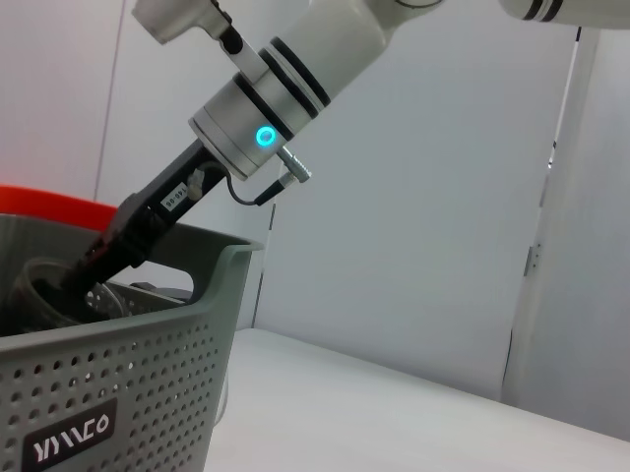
lens-to-spot at (509,202) distance: 0.858 metres
the bin near (118,392) depth: 0.311 metres
nearer item, the spot at (149,126) vs the spot at (489,145): the spot at (149,126)
the spot at (149,126) to the bin near (118,392) dist: 0.423 metres
the spot at (112,72) range from camera: 0.607 metres
the spot at (498,62) depth: 0.862 metres
